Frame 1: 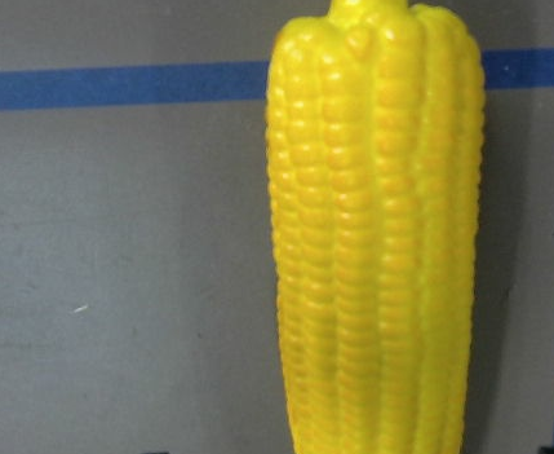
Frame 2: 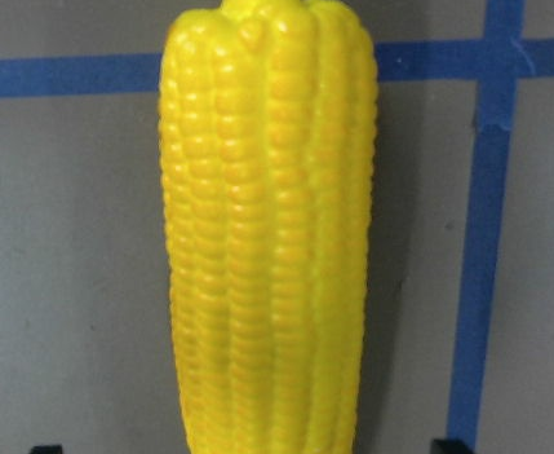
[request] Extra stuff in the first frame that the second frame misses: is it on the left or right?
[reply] left
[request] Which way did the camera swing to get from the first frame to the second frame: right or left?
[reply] right
